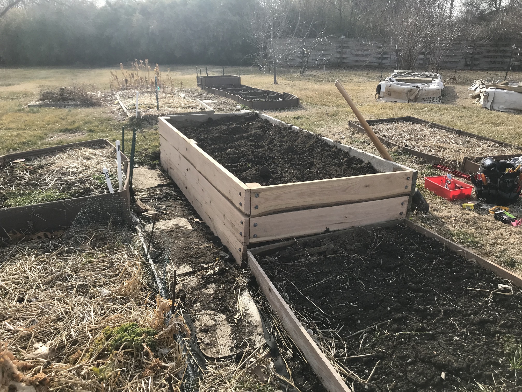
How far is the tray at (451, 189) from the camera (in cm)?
389.1
